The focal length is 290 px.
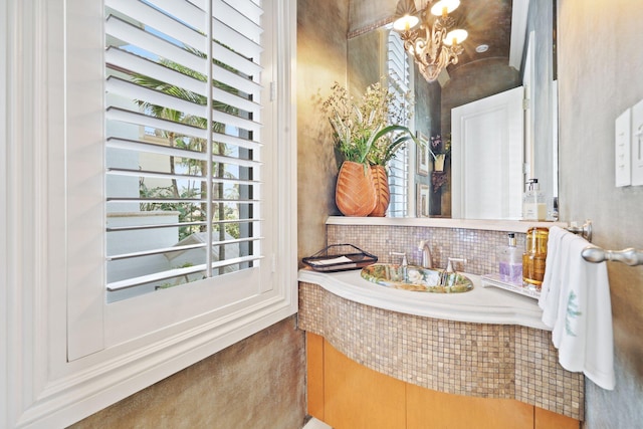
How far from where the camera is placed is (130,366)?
77cm

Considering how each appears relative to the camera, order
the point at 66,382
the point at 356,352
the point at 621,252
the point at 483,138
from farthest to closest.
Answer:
the point at 483,138, the point at 356,352, the point at 66,382, the point at 621,252

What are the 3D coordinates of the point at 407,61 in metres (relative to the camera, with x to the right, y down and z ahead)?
(0.46, -0.82, 1.57)

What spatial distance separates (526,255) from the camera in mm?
948

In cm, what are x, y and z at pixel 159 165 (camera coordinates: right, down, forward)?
(-50, -15, 91)

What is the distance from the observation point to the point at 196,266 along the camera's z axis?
931 millimetres

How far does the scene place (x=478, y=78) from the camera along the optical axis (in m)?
1.38

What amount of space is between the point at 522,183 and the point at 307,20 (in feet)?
4.10

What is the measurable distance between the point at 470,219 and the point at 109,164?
4.33 feet

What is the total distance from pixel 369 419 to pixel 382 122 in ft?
4.51

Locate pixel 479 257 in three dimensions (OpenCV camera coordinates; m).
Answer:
(0.66, 0.18, 1.22)

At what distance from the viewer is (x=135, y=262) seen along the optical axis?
86cm

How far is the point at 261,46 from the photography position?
3.81 feet

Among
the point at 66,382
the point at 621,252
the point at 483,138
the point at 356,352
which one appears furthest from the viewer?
the point at 483,138

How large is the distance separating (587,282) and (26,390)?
3.57 ft

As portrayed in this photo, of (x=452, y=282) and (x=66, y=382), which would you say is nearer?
(x=66, y=382)

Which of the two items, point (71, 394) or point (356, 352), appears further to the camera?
point (356, 352)

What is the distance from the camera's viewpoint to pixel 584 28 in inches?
30.0

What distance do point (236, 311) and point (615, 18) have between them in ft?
4.11

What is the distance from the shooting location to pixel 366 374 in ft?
3.95

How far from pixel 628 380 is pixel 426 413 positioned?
71 cm

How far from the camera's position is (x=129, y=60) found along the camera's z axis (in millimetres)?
771
